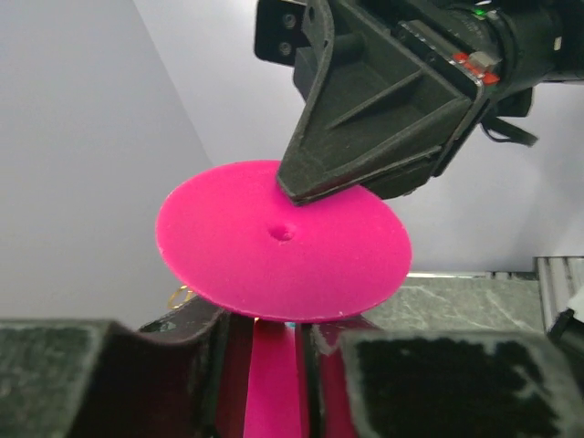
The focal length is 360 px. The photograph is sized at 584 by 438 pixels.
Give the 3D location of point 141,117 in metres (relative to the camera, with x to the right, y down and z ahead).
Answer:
(-0.325, -0.227, 0.775)

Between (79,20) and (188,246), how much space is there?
30.74 inches

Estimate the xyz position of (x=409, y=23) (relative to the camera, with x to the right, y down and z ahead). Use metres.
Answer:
(0.050, -0.084, 0.150)

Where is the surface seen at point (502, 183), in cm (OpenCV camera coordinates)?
(39.4, -7.0, 66.0)

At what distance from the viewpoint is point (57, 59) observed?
2.064 feet

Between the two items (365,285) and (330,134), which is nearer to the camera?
(365,285)

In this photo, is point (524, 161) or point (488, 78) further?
point (524, 161)

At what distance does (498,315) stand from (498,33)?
600 mm

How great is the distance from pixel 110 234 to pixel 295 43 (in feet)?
2.04

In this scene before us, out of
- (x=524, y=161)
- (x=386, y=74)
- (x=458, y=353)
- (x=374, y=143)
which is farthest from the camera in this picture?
(x=524, y=161)

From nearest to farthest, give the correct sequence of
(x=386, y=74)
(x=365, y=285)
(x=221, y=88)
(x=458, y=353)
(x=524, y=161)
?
1. (x=458, y=353)
2. (x=365, y=285)
3. (x=386, y=74)
4. (x=524, y=161)
5. (x=221, y=88)

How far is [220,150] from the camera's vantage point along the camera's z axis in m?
0.91

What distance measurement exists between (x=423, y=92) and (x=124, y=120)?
734mm

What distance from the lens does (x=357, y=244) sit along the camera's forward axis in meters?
0.11

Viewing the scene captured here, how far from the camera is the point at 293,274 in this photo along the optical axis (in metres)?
0.09

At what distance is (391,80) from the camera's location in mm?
157

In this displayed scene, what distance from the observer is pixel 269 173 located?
12.6 cm

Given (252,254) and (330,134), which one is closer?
(252,254)

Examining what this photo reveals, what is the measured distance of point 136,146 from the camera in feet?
2.51

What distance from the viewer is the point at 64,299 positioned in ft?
2.10

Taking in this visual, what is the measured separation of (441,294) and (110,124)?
0.75m

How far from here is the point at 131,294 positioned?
29.69 inches

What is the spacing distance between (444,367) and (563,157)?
721 millimetres
